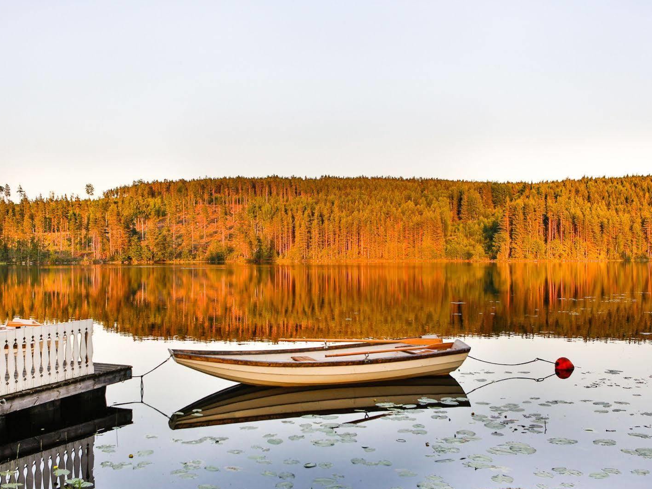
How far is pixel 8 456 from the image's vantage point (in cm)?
1060

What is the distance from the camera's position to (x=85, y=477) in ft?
32.2

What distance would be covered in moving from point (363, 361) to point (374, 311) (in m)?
21.3

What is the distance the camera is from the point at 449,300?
43.8 metres

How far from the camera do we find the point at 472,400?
15.8 m

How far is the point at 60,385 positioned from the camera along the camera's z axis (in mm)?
12454

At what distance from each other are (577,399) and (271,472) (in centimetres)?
937

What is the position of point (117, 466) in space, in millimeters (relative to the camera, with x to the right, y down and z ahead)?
(-3668, 3909, 10368)

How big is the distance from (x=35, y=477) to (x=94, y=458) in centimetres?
127

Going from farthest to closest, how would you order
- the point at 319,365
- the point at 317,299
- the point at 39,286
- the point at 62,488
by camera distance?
the point at 39,286 → the point at 317,299 → the point at 319,365 → the point at 62,488

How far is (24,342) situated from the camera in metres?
12.4

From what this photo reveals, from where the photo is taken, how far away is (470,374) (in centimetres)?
1932

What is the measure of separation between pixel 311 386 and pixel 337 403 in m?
1.37

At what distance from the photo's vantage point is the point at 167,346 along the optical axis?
24769 mm

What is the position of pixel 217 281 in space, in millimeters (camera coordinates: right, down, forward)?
(-13405, 4583, 73241)

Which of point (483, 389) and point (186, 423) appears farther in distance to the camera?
point (483, 389)

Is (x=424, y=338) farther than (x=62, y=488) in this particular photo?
Yes

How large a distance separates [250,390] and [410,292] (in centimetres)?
3656

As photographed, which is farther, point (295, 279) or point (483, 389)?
point (295, 279)

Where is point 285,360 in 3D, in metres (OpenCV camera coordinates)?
(-1.12, 3.18, 16.33)

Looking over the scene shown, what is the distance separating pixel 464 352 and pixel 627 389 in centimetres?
451

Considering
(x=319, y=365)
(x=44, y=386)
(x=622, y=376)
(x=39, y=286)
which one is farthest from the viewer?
(x=39, y=286)

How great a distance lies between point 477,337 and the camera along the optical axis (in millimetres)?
26879
